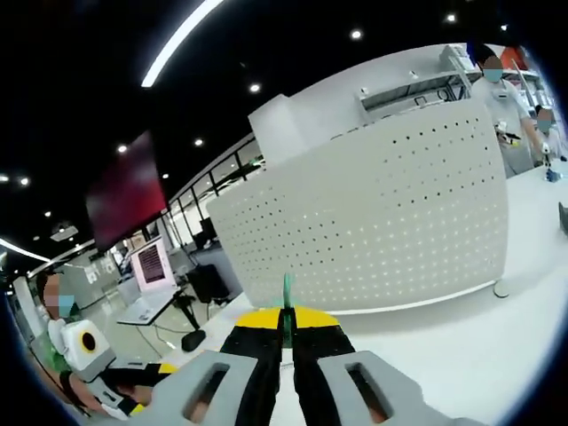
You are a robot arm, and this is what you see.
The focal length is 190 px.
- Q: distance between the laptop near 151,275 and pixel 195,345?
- 478 mm
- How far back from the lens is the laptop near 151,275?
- 695 mm
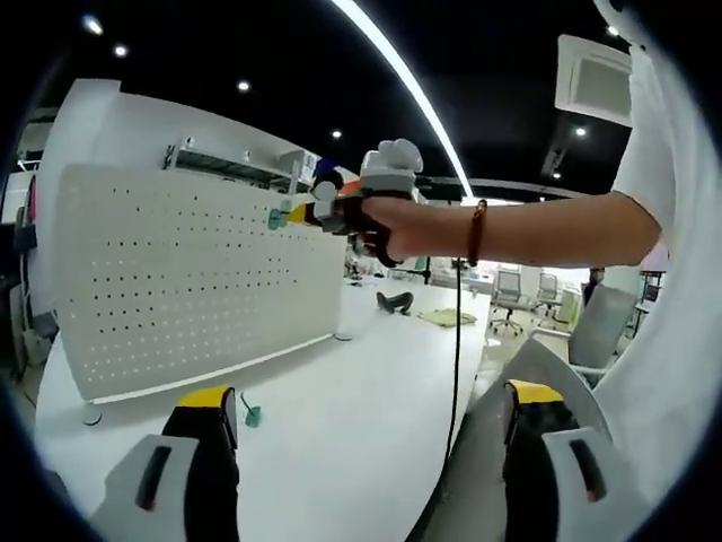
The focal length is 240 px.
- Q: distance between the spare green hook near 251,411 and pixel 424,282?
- 2196 mm
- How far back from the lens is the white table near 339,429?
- 310 mm
